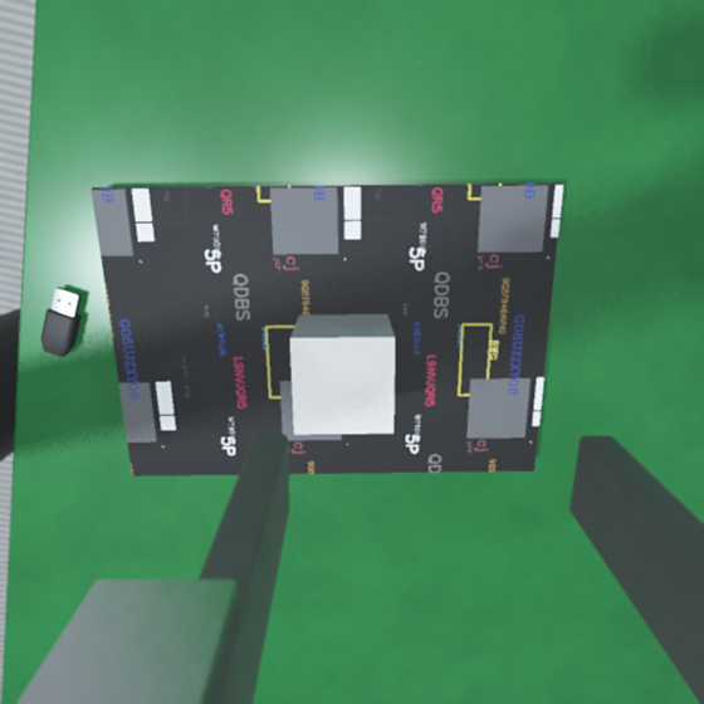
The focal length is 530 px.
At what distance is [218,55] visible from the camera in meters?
0.249

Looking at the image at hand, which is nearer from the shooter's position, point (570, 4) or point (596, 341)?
point (570, 4)

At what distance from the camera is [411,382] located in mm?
280

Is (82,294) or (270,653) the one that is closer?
(82,294)

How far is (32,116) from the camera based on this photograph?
0.255 metres

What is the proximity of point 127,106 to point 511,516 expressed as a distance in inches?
11.99

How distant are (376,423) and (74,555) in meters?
0.222

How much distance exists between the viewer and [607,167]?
0.264 metres

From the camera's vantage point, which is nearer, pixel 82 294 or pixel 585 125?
pixel 585 125

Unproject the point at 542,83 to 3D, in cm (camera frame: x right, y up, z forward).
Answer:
(9.1, 12.8, 25.3)

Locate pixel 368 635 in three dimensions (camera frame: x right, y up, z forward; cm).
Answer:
(1.1, -18.4, 34.6)

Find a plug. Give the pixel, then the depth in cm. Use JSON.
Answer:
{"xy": [62, 322], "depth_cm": 27.4}

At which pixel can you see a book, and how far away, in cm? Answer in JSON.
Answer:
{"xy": [328, 253], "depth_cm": 26.0}

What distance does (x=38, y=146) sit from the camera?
10.21 inches

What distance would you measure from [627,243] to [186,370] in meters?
0.238

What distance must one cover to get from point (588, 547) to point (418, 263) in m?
0.210

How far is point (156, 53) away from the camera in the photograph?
24.8cm

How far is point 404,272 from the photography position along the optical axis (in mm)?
263

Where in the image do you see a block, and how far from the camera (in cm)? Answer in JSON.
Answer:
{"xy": [343, 374], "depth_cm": 23.1}

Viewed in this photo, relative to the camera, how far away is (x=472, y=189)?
0.828ft
